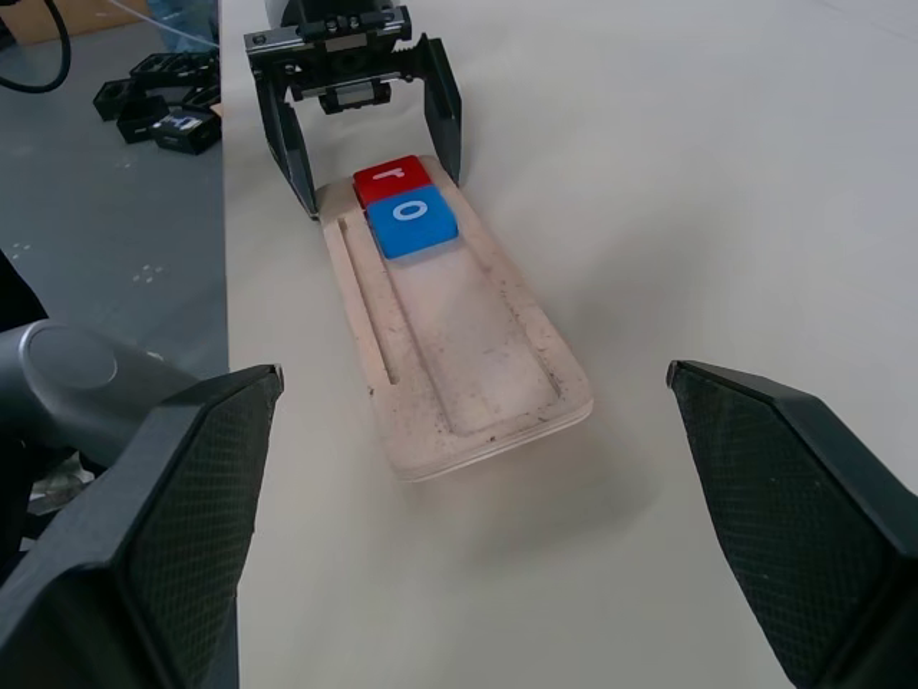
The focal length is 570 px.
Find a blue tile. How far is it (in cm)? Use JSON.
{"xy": [412, 221], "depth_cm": 23.4}
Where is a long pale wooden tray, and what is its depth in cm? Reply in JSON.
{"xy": [474, 376], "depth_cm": 18.2}
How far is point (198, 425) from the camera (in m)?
0.07
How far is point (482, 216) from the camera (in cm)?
25.5
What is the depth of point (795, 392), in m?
0.08
